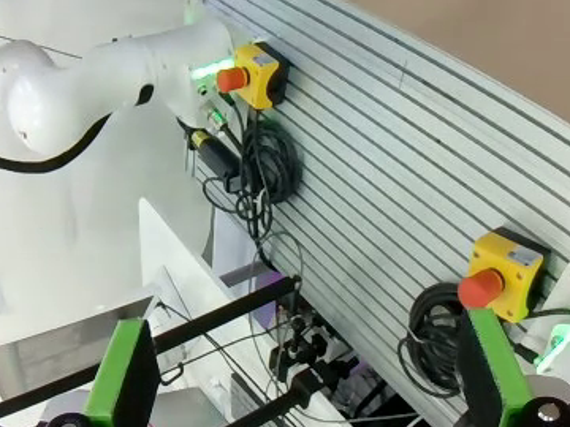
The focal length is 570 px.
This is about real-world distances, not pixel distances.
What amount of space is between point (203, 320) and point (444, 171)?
363 mm

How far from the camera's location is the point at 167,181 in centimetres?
229.1

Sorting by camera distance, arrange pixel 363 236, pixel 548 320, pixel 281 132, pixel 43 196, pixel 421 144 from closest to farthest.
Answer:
pixel 548 320, pixel 421 144, pixel 363 236, pixel 281 132, pixel 43 196

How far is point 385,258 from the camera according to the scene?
0.843 m

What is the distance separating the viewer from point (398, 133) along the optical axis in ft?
2.418

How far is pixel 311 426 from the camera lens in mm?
967

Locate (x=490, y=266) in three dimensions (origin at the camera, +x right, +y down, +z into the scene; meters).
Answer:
(0.224, 0.061, 0.602)

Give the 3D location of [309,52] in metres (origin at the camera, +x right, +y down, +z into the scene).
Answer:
(0.036, -0.236, 0.822)

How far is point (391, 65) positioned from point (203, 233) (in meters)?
1.787

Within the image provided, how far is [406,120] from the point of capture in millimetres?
715

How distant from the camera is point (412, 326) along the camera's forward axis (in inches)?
30.46

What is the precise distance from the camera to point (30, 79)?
765mm

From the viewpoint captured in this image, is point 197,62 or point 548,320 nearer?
point 548,320

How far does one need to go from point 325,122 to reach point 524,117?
34.3 cm

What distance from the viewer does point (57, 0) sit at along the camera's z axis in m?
1.092

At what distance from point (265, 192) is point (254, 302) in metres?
0.266

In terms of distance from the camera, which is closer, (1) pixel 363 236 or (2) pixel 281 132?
(1) pixel 363 236

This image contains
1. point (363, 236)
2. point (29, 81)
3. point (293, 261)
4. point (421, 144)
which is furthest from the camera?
point (293, 261)

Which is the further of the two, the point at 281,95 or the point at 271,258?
the point at 271,258

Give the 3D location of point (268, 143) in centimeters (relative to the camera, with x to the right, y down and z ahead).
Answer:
(-2.8, -11.7, 95.3)

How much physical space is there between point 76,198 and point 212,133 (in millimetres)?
1227

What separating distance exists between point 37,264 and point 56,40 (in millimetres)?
1293

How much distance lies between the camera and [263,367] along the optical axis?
103.6 centimetres
